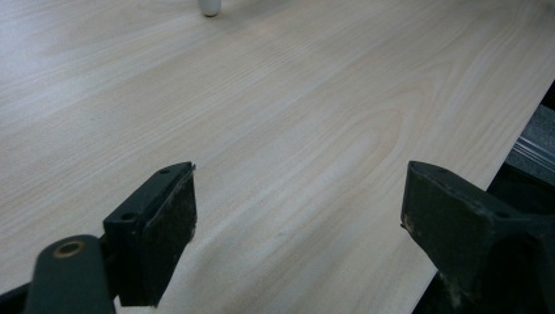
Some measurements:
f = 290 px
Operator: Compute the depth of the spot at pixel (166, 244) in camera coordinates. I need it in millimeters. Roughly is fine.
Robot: around 75mm
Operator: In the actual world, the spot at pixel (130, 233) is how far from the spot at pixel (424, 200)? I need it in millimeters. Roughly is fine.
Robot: around 79mm
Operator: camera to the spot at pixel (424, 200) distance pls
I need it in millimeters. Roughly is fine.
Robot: around 84mm
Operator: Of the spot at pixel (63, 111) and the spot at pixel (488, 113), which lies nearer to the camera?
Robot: the spot at pixel (63, 111)
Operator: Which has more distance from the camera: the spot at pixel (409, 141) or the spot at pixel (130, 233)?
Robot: the spot at pixel (409, 141)
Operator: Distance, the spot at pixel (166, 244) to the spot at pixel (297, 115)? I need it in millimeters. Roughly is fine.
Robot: around 113mm
